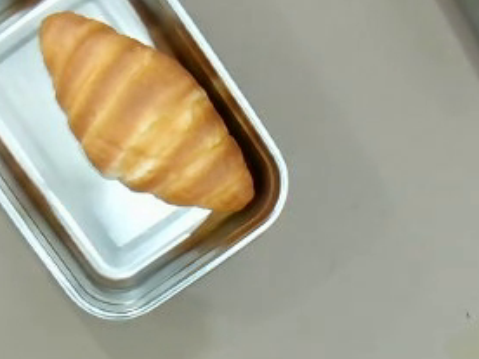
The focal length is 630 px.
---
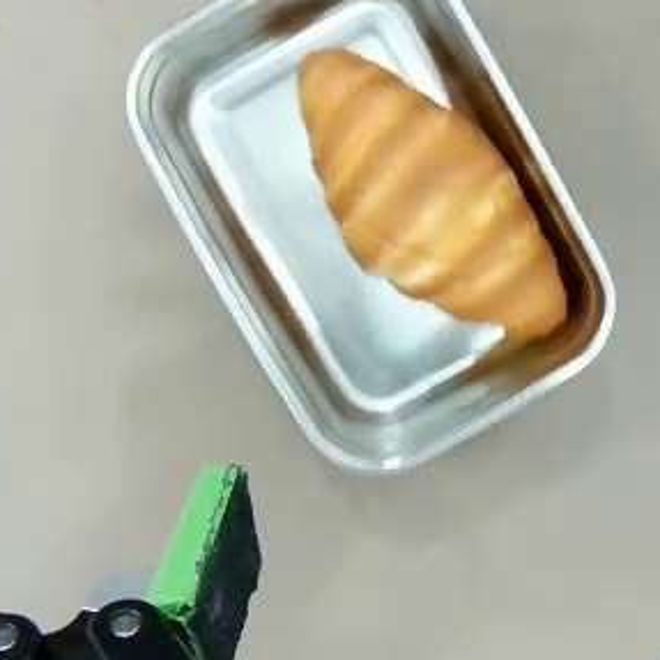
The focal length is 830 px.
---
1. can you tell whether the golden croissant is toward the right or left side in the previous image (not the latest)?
Left.
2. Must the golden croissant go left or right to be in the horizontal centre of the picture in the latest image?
Left.
